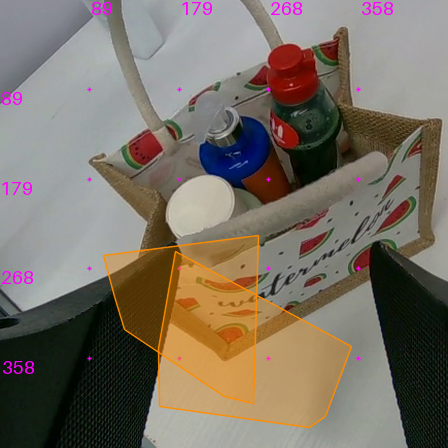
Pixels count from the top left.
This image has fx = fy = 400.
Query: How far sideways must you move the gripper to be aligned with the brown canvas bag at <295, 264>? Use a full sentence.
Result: The left/right gap between the gripper fingers and the brown canvas bag at <295, 264> measures 1.2 centimeters right.
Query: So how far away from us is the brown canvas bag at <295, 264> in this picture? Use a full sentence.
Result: The z-distance from the camera to the brown canvas bag at <295, 264> is 26.8 centimeters.
